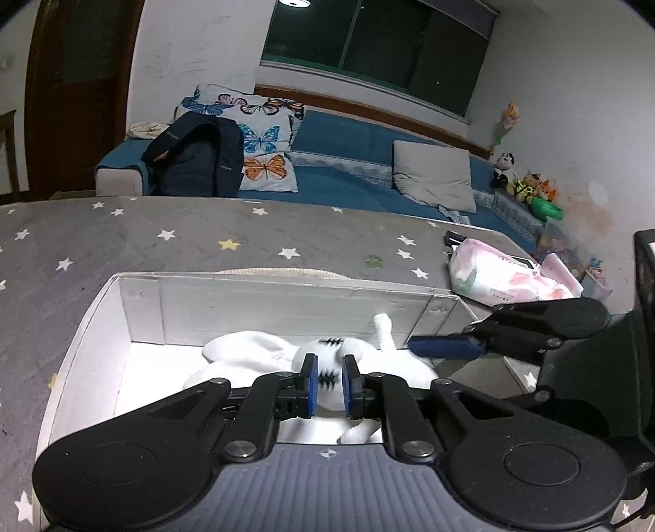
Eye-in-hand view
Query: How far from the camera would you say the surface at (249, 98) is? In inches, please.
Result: 52.5 inches
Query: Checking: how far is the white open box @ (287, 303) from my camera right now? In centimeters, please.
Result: 21.9 centimeters
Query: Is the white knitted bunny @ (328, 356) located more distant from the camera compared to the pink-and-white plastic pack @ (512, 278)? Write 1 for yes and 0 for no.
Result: 0
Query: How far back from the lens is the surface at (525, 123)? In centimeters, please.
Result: 188.1 centimeters
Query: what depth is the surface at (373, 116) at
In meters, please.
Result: 2.019 meters
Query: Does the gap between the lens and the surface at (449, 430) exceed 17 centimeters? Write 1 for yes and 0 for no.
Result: 0
